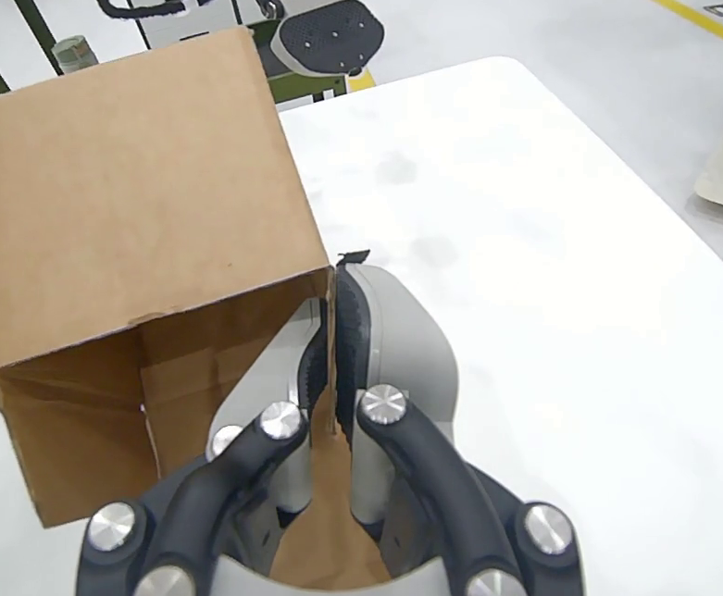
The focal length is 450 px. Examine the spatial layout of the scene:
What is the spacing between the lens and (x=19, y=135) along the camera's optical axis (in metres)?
0.120

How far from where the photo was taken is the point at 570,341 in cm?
30.9

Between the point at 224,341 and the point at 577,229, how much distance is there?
0.307 meters

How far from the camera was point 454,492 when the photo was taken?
2.73 inches

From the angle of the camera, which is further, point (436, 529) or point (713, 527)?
point (713, 527)

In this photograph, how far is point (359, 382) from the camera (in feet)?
0.315

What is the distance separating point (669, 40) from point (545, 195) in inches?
68.54

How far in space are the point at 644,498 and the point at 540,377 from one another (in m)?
0.090

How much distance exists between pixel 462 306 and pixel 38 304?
0.279 m

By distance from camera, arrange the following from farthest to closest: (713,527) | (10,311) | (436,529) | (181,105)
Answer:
(713,527)
(181,105)
(10,311)
(436,529)

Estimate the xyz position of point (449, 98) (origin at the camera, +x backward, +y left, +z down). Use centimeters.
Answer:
(-49.6, -9.8, -22.9)

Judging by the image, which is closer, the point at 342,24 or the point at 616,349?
the point at 342,24

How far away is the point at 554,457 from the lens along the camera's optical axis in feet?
0.876

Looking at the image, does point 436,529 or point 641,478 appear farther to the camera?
point 641,478

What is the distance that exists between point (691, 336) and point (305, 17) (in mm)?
320

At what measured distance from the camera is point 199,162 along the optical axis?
0.383ft

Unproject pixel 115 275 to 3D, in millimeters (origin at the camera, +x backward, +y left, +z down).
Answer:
(-106, 61, -6)

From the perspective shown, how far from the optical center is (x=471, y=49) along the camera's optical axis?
1.640m

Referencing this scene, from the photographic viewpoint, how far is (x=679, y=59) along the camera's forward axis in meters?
1.469

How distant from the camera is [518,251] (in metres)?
0.359

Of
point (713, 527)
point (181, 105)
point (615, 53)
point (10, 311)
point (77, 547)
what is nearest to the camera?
point (10, 311)

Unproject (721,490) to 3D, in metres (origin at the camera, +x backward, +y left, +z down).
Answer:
(-0.242, -0.204, 0.109)

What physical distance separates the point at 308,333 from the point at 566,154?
397 millimetres
